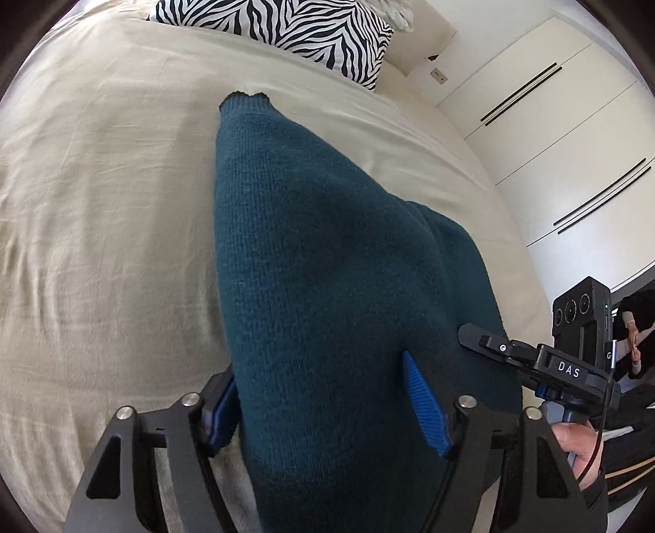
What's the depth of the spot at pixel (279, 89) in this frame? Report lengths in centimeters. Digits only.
22.3
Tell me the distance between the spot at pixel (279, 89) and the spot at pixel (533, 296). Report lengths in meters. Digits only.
0.713
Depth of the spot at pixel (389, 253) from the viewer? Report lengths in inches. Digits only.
4.9
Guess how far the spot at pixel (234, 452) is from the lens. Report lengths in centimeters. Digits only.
8.2
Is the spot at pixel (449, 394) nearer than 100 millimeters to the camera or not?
Yes.
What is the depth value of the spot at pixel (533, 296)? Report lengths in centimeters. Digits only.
50.1
